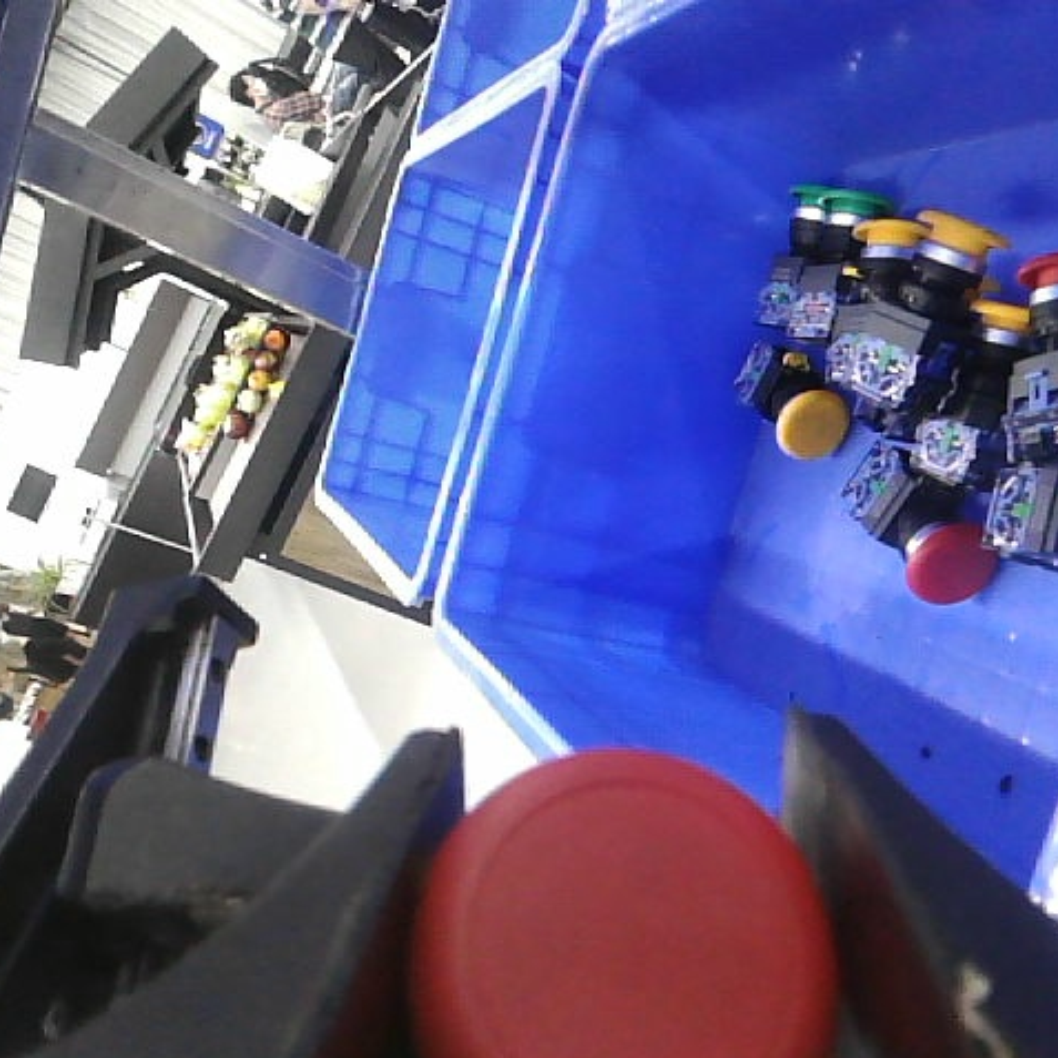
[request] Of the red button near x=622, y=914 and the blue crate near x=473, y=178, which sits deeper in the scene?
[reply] the blue crate
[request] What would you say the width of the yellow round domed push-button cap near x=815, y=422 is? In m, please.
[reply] roughly 0.04 m
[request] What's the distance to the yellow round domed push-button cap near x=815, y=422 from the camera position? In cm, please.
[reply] roughly 54 cm
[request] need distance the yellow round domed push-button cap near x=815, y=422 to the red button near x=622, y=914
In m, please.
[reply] roughly 0.47 m
